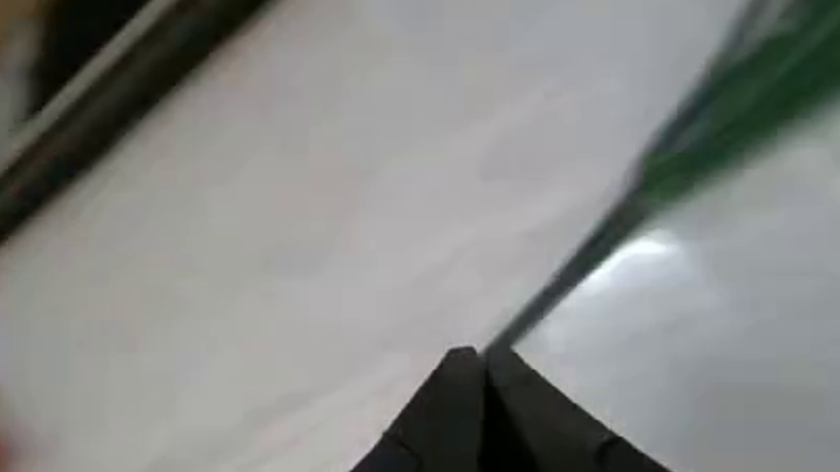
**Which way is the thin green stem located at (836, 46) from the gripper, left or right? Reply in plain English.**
It's right for the thin green stem located at (836, 46).

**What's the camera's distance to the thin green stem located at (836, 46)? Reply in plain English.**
Estimated at 19 centimetres.

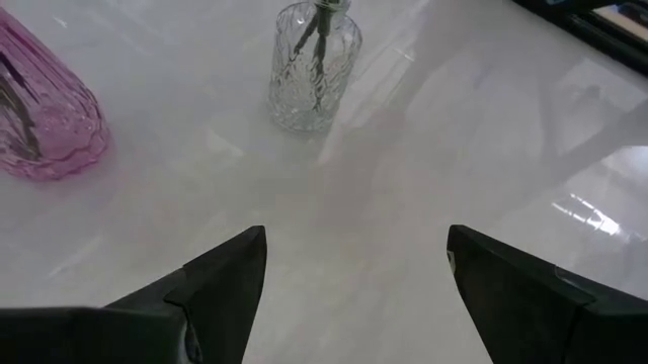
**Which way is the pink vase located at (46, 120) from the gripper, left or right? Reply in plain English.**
It's left for the pink vase located at (46, 120).

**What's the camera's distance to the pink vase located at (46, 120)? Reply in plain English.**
Estimated at 20 centimetres.

